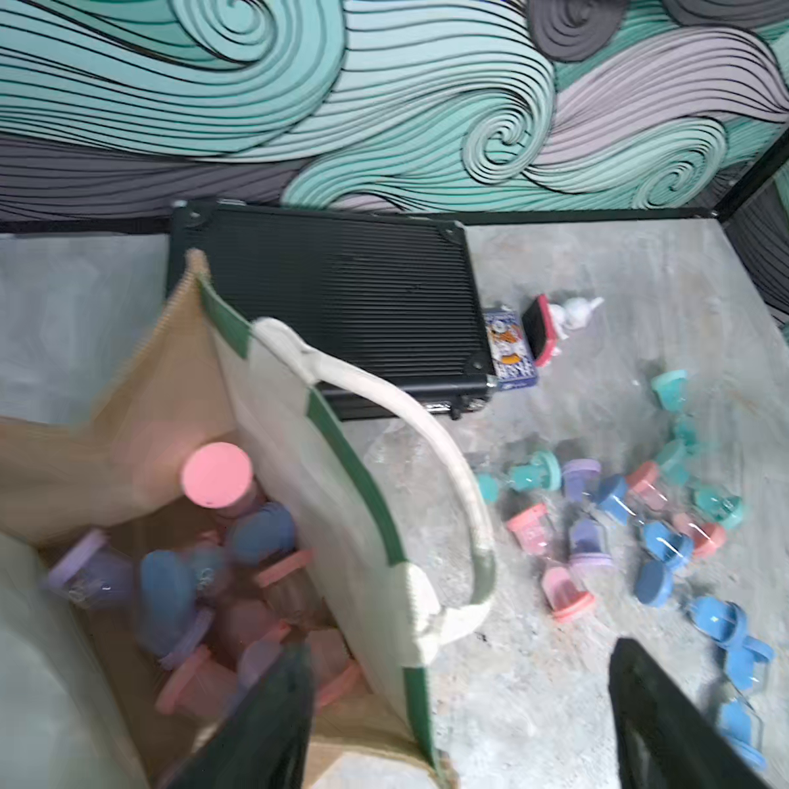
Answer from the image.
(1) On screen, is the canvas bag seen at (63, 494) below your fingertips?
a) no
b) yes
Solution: a)
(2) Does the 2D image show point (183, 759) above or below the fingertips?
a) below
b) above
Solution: a)
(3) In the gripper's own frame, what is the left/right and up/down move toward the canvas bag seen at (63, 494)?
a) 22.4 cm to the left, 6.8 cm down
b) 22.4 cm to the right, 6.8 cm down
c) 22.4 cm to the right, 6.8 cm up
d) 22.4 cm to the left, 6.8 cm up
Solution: a)
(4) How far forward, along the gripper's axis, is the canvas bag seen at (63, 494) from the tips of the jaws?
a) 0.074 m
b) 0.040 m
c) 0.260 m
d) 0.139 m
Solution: d)
